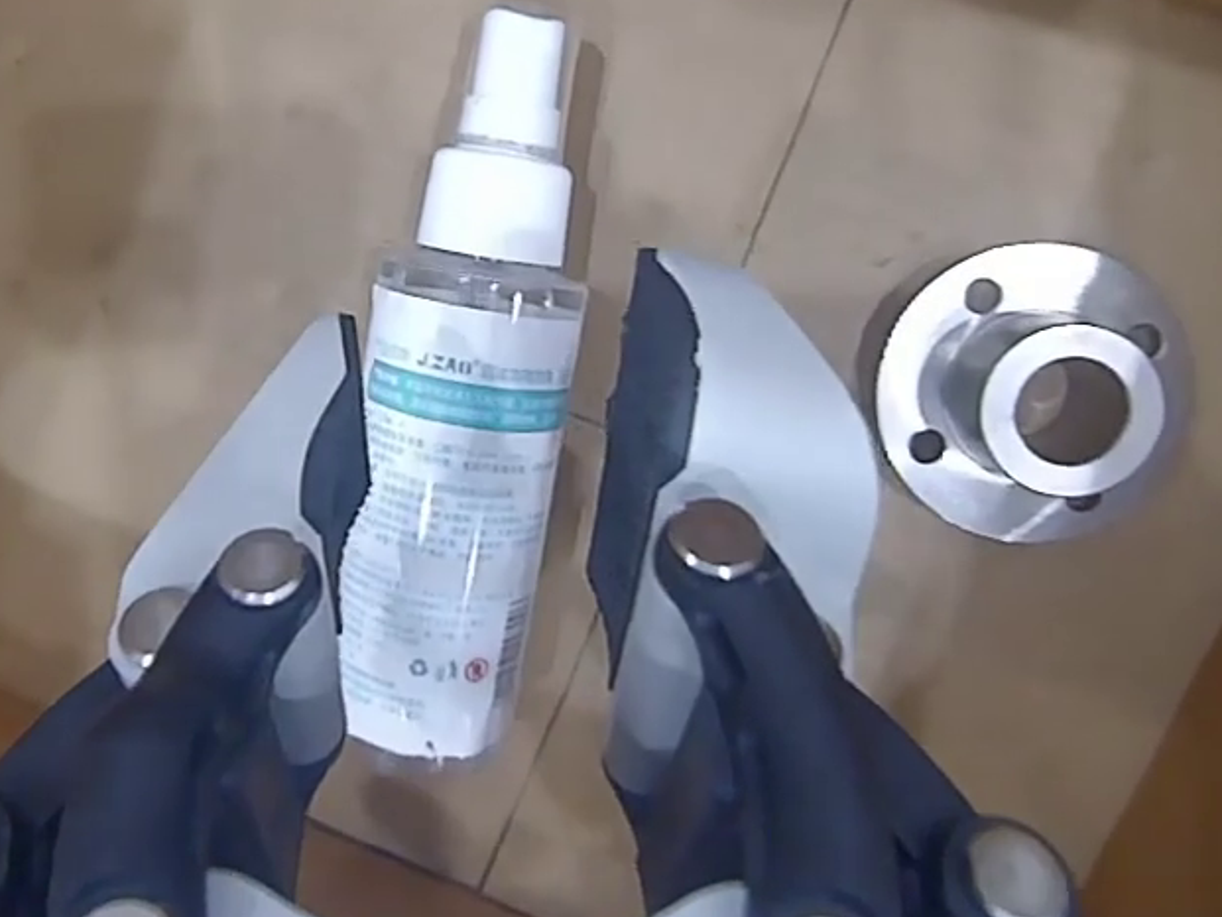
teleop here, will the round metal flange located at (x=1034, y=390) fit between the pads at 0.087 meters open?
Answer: yes
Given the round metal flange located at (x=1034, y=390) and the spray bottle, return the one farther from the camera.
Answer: round metal flange
